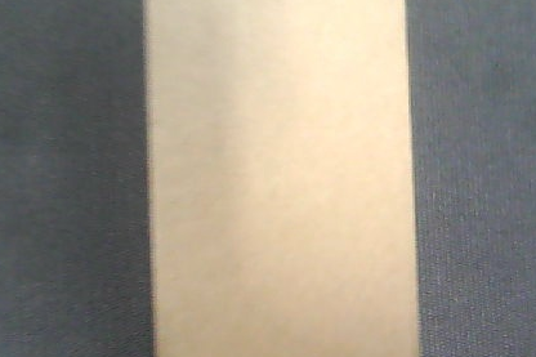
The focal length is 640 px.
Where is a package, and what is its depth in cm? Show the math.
Location: (280, 209)
Endpoints: (152, 263), (415, 257)
Apparent span = sqrt((415 - 152)**2 + (263 - 257)**2) = 263 px
Actual span ~ 5.1 cm
Distance from the camera = focal length * actual span / apparent span = 640 * 5.1 / 263 = 12.4 cm
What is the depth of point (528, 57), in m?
0.283
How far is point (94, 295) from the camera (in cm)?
26.8
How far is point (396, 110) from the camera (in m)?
0.126
